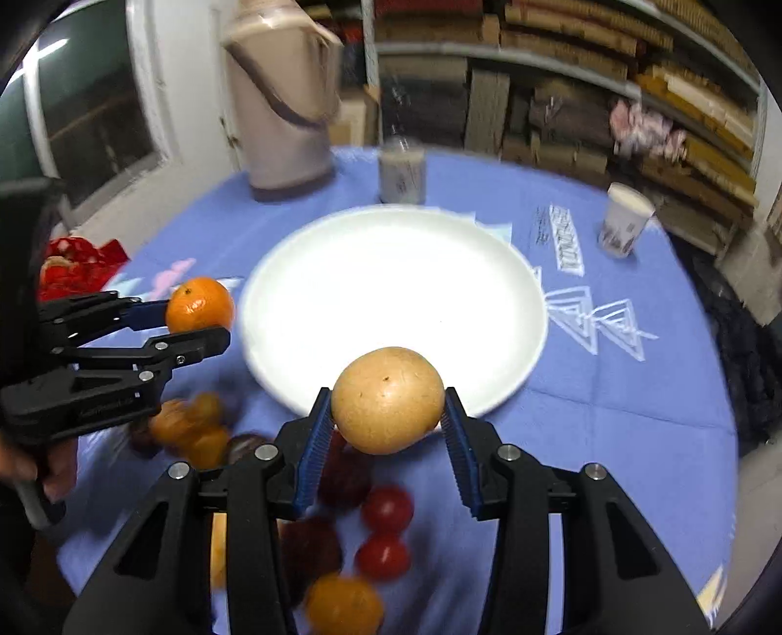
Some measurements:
Name the side of the orange seen at (202, 303) where the pale tan round fruit seen at (389, 395) is, right or left. Format: JSON

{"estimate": "right"}

If you ran a tape measure from the lens to each object, which of the orange seen at (202, 303) or the pale tan round fruit seen at (389, 395) would give the larger reading? Format: JSON

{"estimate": "the orange"}

Could the gripper sweep through the whole left half of the photo and hit the orange seen at (202, 303)? Format: JSON

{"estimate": "yes"}

